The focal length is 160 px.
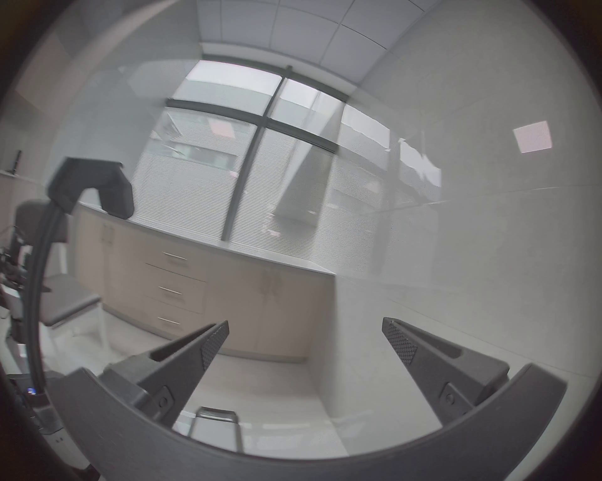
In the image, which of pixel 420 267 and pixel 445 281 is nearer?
pixel 445 281

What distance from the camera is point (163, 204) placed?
1.213m

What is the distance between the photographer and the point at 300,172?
4.894 ft

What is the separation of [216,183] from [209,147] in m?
0.385

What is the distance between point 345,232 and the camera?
1.042 metres

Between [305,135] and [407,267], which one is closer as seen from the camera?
[407,267]

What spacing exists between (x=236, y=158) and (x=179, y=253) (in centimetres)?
101.7

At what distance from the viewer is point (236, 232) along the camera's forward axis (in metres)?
1.376

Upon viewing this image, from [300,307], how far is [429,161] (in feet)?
3.436

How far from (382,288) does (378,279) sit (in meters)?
0.052

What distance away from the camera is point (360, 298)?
75.5cm

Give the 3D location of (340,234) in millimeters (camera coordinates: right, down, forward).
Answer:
(270, -38, 1105)

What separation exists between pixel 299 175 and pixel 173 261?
1256 mm

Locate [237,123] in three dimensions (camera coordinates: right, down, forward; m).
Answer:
(-0.643, -1.183, 1.356)

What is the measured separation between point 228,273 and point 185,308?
0.383 m

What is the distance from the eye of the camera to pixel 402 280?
540 mm

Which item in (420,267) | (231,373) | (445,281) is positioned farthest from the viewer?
(231,373)

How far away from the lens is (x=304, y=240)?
4.965ft

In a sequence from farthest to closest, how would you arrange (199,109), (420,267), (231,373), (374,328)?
(199,109) > (231,373) > (374,328) > (420,267)

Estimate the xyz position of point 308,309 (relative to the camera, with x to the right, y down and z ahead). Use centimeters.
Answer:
(5.0, 46.7, 104.3)

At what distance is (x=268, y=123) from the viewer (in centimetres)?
140.8

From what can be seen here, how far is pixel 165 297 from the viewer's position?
2.663 ft

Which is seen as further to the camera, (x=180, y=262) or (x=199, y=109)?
(x=199, y=109)
